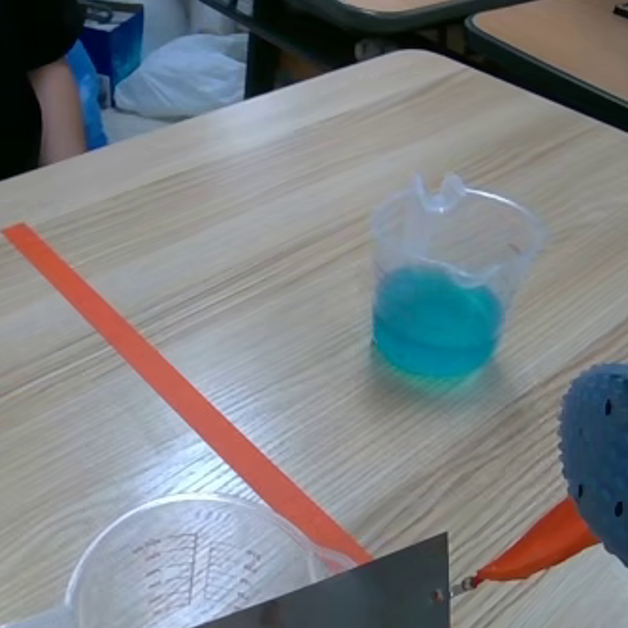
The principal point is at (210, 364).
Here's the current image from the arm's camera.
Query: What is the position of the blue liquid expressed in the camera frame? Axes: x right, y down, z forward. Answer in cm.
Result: 12.7, -2.3, 41.6
